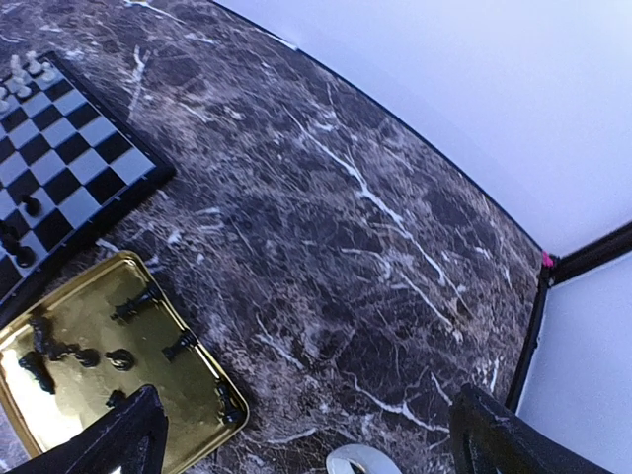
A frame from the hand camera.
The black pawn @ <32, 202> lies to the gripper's left.
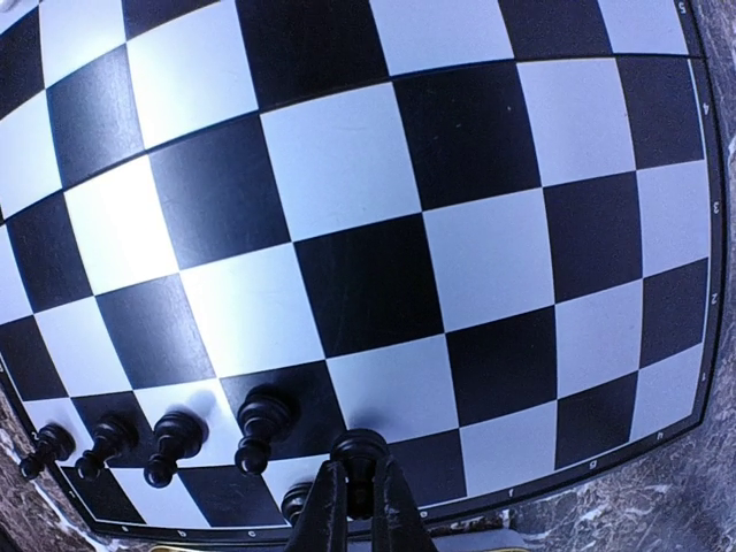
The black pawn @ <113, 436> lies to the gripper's left.
